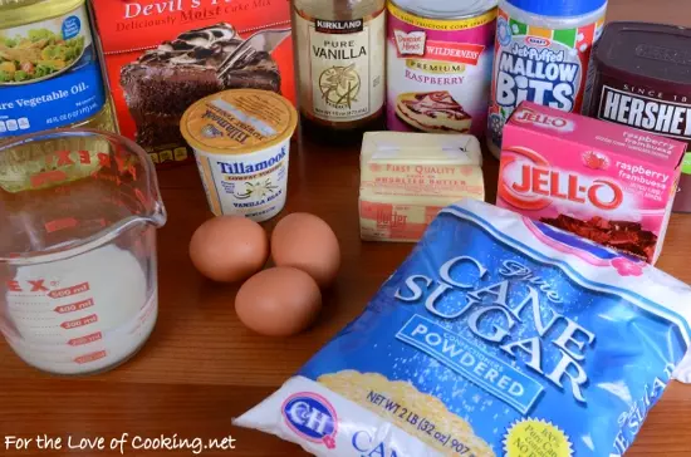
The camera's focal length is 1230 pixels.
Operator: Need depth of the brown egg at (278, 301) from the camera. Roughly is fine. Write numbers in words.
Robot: Seventy-three centimetres.
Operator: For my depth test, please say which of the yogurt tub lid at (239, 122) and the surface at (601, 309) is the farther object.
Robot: The yogurt tub lid at (239, 122).
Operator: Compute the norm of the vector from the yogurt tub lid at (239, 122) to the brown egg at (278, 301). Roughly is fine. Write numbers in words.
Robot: Fourteen centimetres.
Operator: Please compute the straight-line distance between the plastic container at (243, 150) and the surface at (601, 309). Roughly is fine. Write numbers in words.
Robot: Twenty-five centimetres.
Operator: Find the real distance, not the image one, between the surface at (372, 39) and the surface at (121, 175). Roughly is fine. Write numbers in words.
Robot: Twenty centimetres.
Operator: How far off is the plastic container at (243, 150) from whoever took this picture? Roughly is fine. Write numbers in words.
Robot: Seventy-nine centimetres.
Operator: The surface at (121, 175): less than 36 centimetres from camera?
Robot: No.
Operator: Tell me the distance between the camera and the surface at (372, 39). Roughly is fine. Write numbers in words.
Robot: Eighty-four centimetres.
